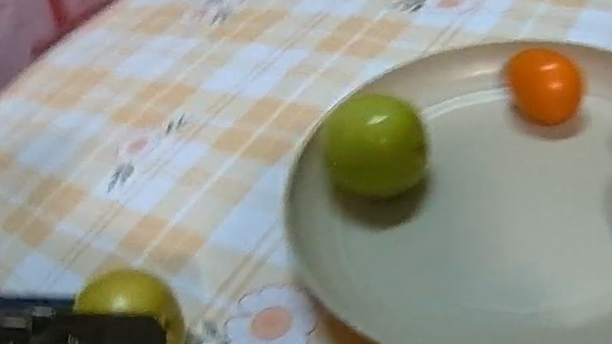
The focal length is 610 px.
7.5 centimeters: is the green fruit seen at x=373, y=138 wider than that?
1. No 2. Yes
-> 1
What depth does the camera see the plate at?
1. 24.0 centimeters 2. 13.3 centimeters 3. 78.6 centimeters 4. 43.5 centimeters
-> 1
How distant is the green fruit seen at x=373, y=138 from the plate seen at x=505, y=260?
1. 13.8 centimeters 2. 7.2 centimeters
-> 2
